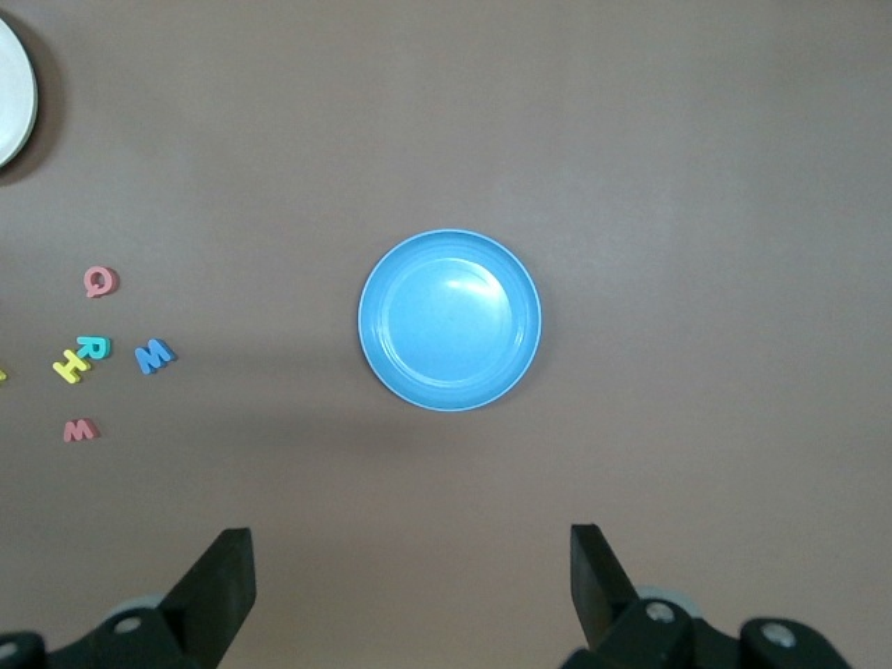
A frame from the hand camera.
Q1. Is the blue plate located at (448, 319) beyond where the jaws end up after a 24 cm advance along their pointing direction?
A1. yep

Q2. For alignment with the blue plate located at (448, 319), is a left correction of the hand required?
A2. nope

